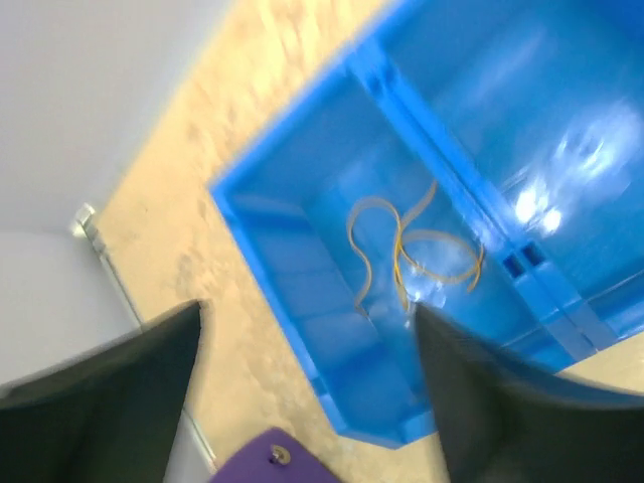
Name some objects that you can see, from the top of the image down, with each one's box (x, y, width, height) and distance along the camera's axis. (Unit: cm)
1. blue plastic bin: [212, 0, 432, 448]; 30.1 cm
2. purple object: [210, 429, 130, 54]; 35.6 cm

